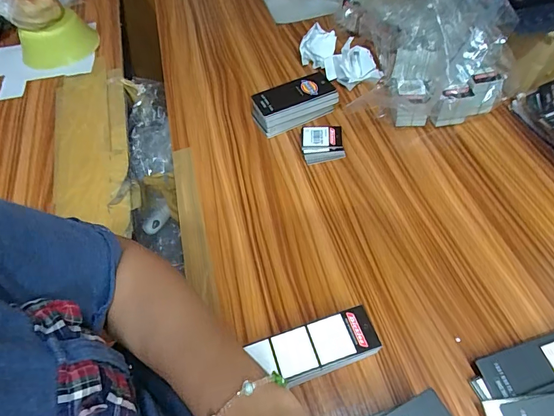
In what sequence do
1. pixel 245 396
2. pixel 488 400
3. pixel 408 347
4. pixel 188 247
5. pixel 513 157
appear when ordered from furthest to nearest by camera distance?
pixel 513 157
pixel 188 247
pixel 408 347
pixel 488 400
pixel 245 396

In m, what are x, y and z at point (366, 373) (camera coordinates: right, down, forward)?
(0.080, 0.147, 0.326)

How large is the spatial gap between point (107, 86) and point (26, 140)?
14.8cm

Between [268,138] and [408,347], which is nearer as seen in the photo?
[408,347]

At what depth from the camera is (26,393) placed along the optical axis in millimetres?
171

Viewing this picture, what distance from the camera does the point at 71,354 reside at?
0.664ft

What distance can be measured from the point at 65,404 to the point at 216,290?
0.651 feet

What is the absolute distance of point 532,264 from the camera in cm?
37.9

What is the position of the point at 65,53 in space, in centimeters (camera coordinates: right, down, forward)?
(-36.3, -26.4, 62.6)

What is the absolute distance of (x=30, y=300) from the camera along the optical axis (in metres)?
0.216

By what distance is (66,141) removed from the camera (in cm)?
54.3

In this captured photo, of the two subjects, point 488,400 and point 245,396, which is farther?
point 488,400

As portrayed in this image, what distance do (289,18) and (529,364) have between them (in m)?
0.689

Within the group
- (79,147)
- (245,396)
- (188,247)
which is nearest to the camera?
(245,396)

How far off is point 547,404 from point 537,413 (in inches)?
0.43

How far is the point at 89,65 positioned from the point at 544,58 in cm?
67.8

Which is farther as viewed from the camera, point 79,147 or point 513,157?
point 79,147

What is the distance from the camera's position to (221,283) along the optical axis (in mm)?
381

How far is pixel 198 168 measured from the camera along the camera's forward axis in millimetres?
480

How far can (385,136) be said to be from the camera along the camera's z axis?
1.656 feet

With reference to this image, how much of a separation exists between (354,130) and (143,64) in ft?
2.581

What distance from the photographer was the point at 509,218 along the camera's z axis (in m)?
0.412

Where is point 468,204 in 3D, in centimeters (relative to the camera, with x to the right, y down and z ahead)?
(22.1, -0.4, 42.4)
